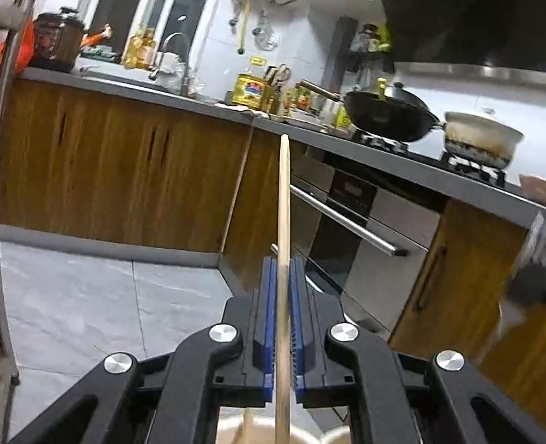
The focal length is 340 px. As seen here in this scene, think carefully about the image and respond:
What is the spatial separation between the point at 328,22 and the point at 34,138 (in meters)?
1.70

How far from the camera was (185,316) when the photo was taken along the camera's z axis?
4.112ft

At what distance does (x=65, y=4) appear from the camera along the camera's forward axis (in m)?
1.21

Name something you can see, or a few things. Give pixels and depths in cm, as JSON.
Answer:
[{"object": "white pot", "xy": [480, 139], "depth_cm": 72.9}, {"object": "black wok", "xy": [388, 109], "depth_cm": 100.8}, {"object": "wooden chopstick", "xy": [284, 199], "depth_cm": 15.2}, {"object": "grey counter", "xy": [389, 163], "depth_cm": 72.0}]

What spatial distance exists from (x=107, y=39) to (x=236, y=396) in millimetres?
2114

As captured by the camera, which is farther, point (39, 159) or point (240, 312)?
point (39, 159)

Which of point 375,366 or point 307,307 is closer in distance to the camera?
point 375,366

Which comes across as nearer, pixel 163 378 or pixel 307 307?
pixel 163 378

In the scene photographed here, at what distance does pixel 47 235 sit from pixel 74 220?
0.16 metres

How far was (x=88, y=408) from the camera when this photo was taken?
2.29 inches

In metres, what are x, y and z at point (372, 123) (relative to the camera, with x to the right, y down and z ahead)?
(0.343, -0.335, 1.086)

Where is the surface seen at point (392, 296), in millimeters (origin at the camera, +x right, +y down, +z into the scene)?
(265, 171, 707)

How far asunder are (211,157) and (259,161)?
0.769 ft

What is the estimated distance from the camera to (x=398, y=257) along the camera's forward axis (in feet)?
2.31

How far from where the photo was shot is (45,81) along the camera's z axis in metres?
1.03

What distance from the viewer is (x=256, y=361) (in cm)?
7.7

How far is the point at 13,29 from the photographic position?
15.12 inches

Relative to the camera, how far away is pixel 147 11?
1.63 meters
